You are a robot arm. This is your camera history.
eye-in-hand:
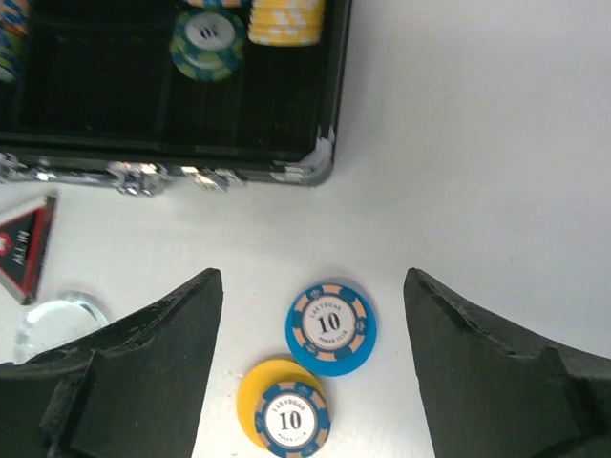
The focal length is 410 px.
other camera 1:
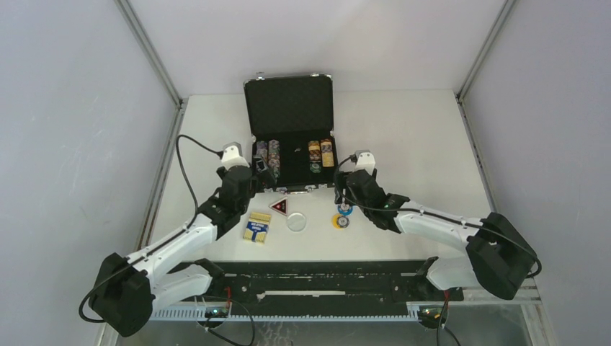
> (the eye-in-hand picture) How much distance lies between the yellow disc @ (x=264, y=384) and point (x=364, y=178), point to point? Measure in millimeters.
~127 millimeters
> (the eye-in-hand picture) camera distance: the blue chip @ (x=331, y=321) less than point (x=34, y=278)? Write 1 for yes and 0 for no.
1
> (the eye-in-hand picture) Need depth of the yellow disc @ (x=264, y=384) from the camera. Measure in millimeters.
~226 millimeters
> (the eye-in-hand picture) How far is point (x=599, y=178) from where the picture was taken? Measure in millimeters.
~208 millimeters
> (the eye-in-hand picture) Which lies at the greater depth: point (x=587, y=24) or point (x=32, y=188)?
Point (x=32, y=188)
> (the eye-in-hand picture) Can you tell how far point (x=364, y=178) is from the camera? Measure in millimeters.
~233 millimeters
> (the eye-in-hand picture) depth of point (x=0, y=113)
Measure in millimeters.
~274 millimeters
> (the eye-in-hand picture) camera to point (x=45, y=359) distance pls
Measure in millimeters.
~73 millimeters
